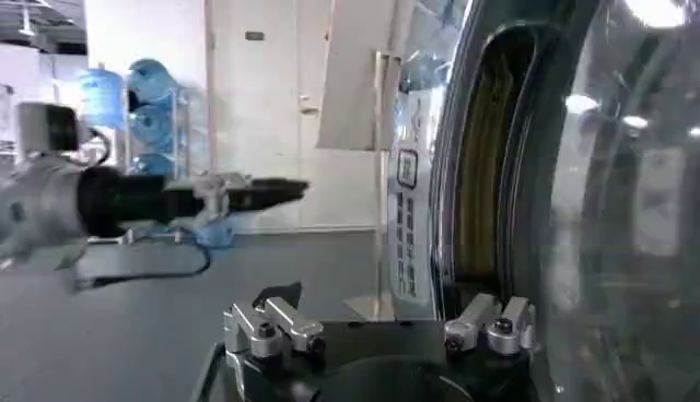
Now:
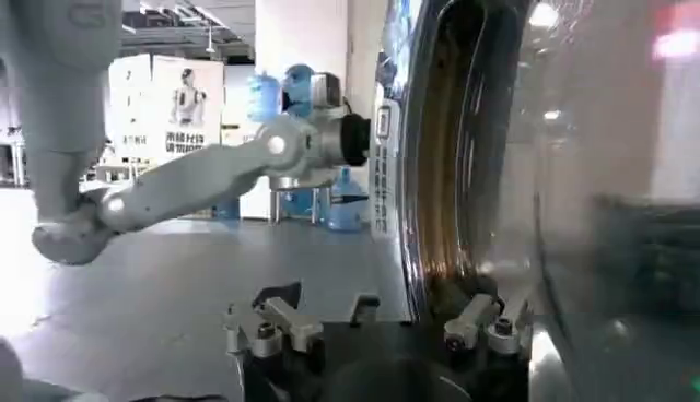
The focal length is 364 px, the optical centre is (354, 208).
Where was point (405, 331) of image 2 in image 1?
on the gripper
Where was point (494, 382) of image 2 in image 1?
on the gripper
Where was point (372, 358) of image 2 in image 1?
on the gripper
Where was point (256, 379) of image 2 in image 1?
on the gripper
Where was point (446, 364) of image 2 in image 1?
on the gripper
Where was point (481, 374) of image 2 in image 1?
on the gripper
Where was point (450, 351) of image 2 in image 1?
on the gripper
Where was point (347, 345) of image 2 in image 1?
on the gripper
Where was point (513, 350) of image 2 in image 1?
on the gripper
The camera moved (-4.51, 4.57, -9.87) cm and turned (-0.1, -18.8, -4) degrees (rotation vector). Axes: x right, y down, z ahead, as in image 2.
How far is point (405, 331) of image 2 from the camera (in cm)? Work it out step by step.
Match in image 1: it moves with the camera, so can't triangulate
Depth ≈ 15.2 cm
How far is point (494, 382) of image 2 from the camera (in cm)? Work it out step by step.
Match in image 1: it moves with the camera, so can't triangulate
Depth ≈ 12.5 cm
